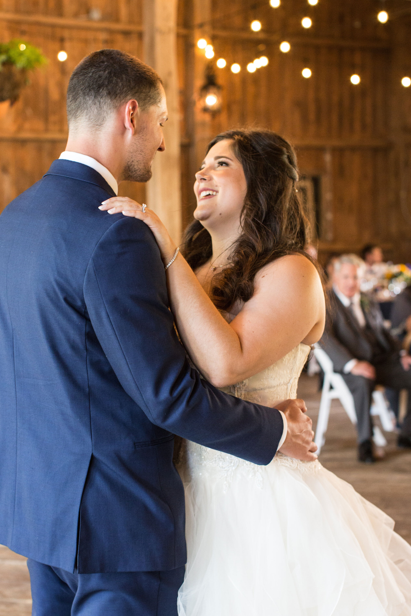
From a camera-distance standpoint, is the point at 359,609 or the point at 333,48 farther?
the point at 333,48

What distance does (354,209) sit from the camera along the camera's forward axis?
36.9 ft

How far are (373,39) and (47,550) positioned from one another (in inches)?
447

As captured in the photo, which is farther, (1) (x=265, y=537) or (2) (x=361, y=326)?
(2) (x=361, y=326)

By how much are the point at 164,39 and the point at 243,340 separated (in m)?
4.75

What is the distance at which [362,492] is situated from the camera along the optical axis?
415 centimetres

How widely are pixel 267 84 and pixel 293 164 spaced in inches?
358

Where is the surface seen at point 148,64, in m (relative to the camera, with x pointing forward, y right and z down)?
(6.06, -0.49, -2.10)

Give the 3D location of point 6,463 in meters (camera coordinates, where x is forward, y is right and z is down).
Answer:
(1.47, -0.42, 0.33)

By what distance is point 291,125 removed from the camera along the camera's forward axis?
10.8 metres

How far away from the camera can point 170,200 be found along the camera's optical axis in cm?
572

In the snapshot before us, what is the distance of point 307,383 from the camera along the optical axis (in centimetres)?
783

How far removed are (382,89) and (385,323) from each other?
5.88m

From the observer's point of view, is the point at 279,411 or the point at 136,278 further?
the point at 279,411

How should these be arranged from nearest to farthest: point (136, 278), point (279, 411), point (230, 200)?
point (136, 278) → point (279, 411) → point (230, 200)

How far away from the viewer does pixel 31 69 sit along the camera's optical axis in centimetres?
662

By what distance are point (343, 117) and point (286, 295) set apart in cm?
1006

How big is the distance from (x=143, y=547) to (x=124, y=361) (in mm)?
378

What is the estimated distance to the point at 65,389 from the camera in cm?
134

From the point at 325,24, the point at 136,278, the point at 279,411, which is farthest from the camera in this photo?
the point at 325,24

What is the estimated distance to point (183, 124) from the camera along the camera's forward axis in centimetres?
979

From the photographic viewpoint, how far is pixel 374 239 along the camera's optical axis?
11371 millimetres

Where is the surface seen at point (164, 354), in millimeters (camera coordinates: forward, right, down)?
(1313, -78, 87)
